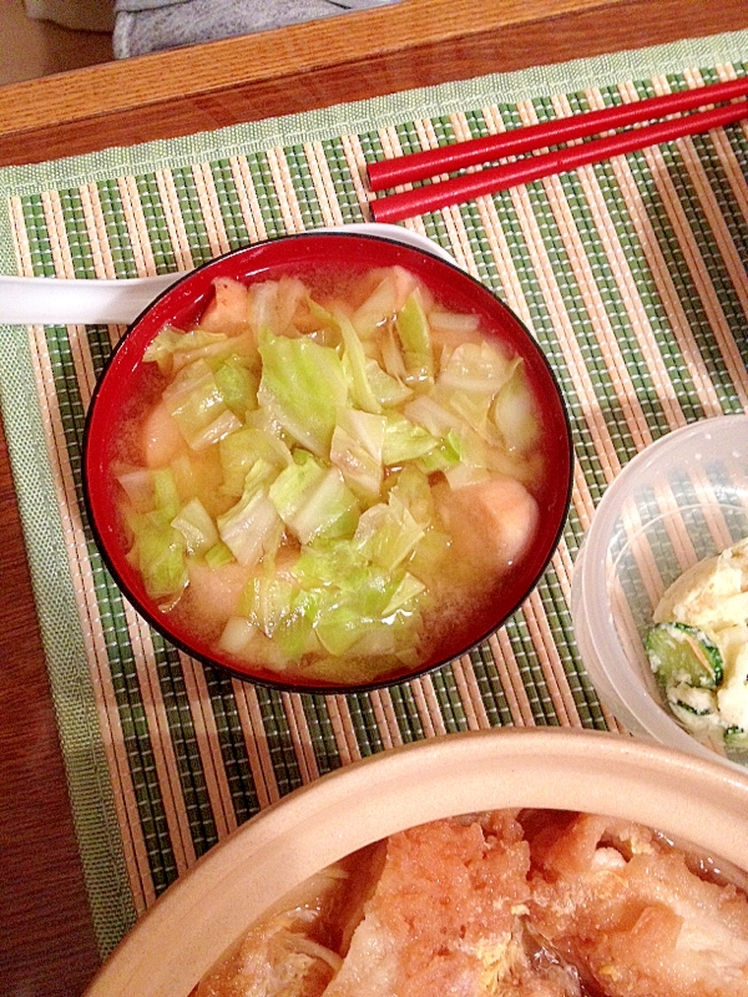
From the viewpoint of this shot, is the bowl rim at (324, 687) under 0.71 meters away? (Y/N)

Y

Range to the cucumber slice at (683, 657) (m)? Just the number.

0.360

